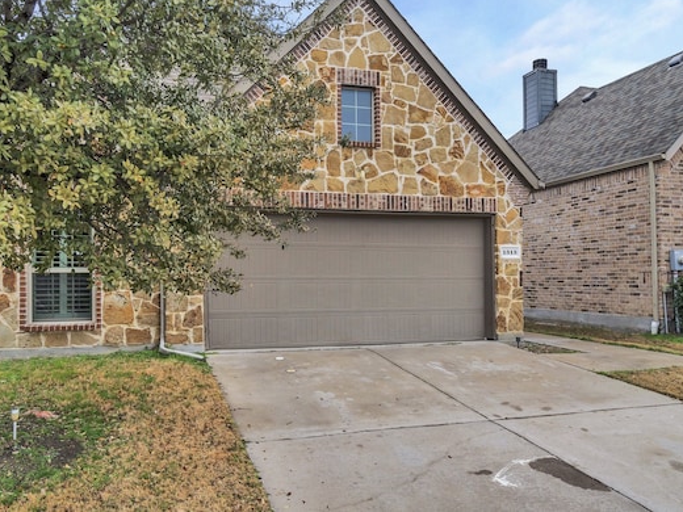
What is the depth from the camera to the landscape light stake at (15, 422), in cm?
462.9
